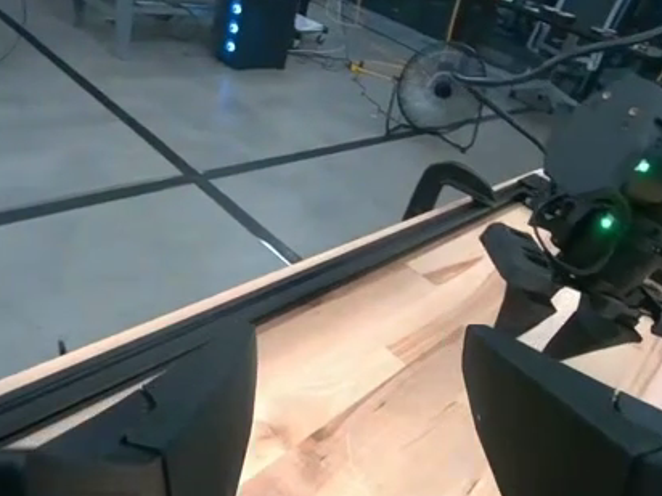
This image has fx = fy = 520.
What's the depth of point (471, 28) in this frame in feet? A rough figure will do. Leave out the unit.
14

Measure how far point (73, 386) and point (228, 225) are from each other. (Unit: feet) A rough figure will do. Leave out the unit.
6

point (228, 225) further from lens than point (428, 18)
no

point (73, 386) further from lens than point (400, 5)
no

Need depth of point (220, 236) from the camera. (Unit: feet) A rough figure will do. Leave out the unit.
6

